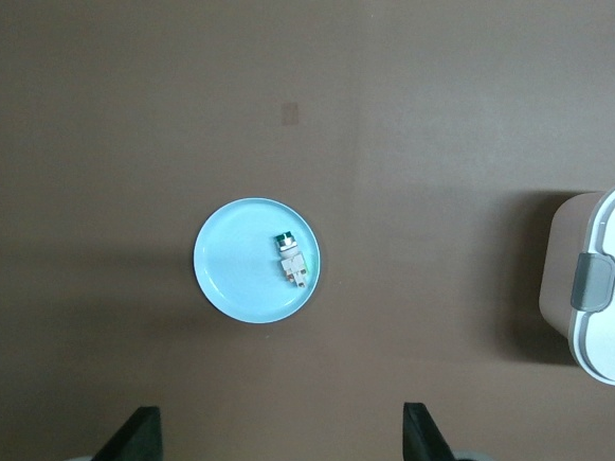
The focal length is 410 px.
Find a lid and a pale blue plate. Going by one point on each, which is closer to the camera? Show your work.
Lid: at (609, 286), depth ≈ 44.2 cm
Pale blue plate: at (241, 280), depth ≈ 61.2 cm
Depths: 44.2 < 61.2
Closer: lid
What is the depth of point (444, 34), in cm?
54.3
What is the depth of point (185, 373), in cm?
64.7
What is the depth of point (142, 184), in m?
0.597
